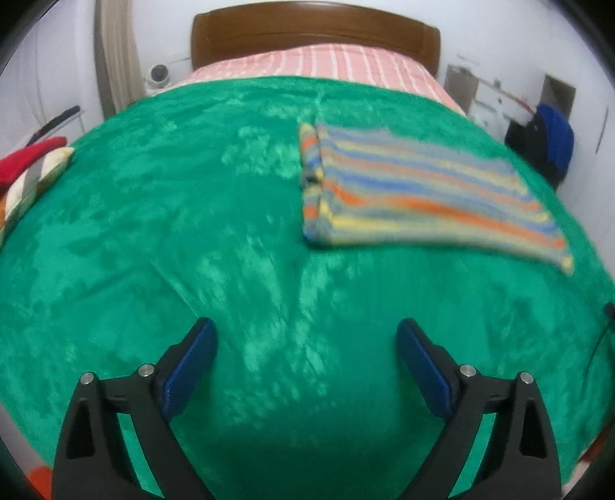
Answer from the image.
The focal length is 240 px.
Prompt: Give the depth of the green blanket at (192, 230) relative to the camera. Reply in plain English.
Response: That's 15.8 cm.

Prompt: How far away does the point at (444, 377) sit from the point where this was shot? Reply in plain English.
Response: Around 6.3 cm.

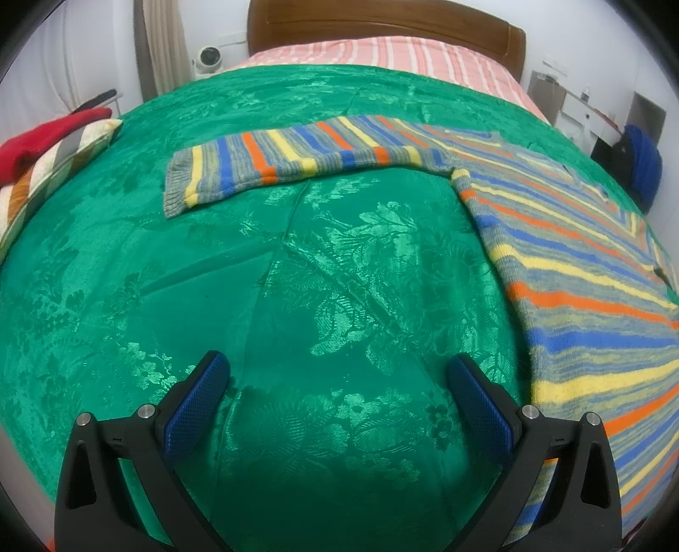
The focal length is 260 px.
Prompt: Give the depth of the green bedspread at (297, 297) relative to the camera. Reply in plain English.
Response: That's 10.0 cm.

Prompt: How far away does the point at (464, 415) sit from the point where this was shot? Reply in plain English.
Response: Around 7.4 cm.

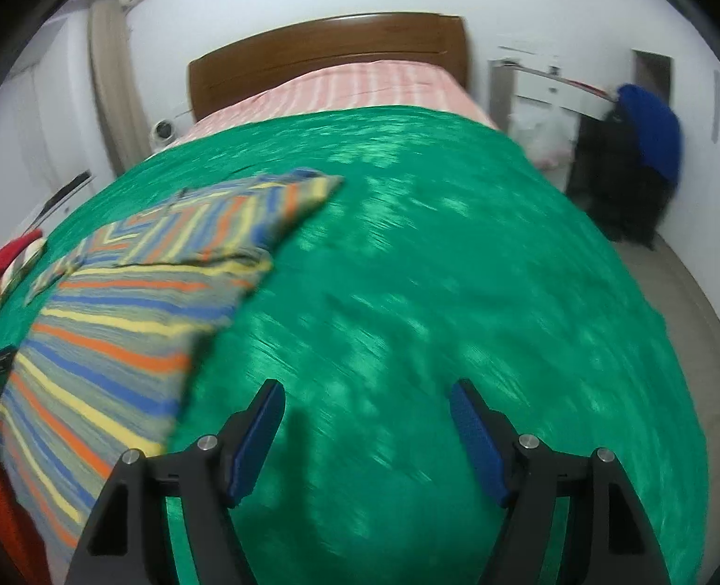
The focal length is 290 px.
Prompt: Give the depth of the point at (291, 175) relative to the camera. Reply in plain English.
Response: That's 34.9 cm.

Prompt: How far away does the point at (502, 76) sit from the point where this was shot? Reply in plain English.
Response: Around 103.5 cm.

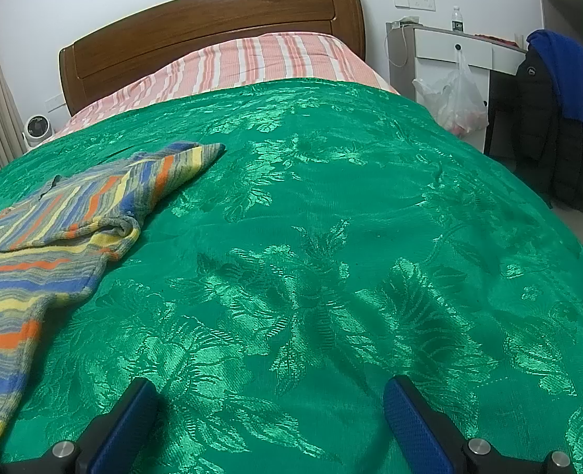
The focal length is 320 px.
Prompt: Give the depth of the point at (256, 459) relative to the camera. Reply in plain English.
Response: That's 8.0 cm.

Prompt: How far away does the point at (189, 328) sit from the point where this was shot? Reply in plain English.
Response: Around 13.0 cm.

